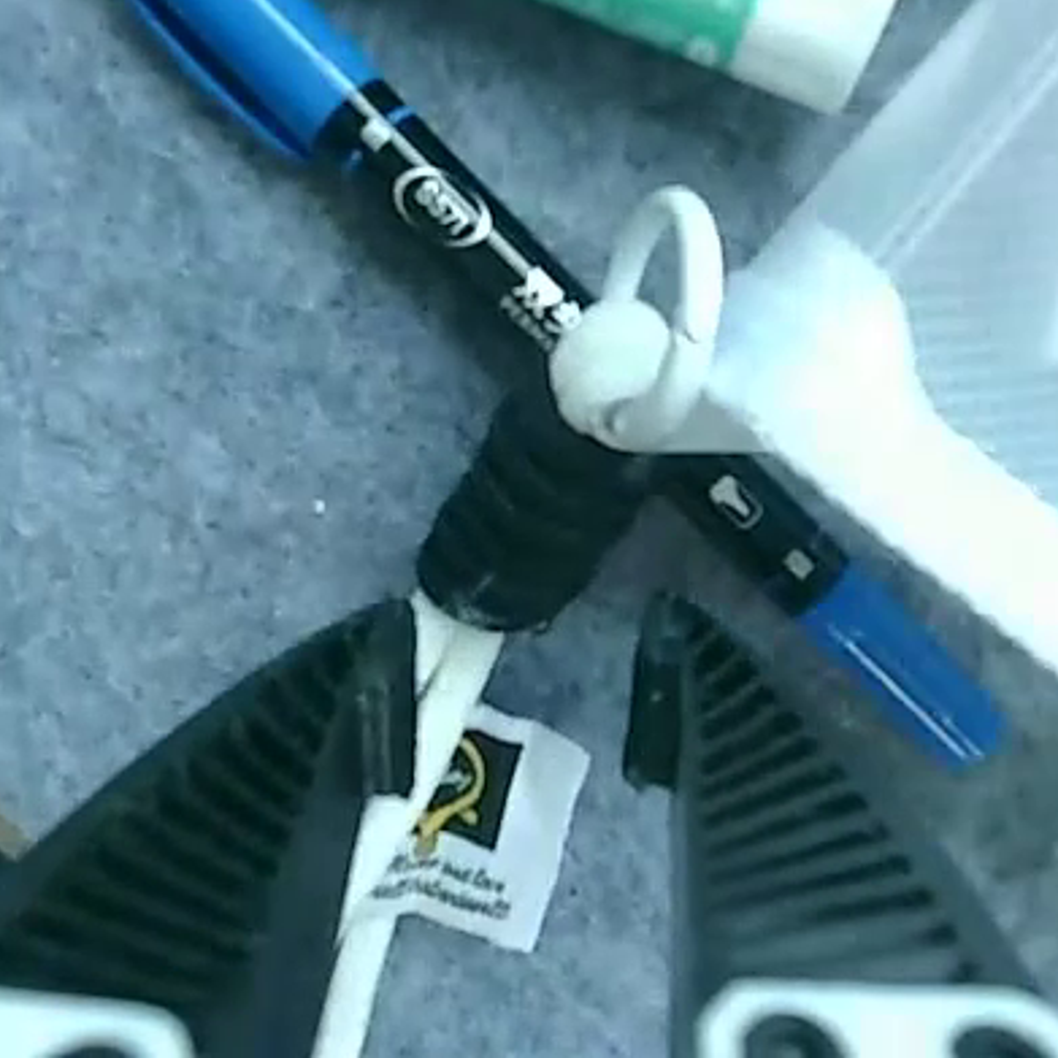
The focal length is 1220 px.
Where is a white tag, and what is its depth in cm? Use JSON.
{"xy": [480, 867], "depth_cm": 15.0}
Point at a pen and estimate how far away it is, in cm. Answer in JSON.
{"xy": [239, 28], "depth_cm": 13.8}
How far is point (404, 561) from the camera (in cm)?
14.9
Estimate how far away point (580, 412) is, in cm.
11.4
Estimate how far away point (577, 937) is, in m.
0.149
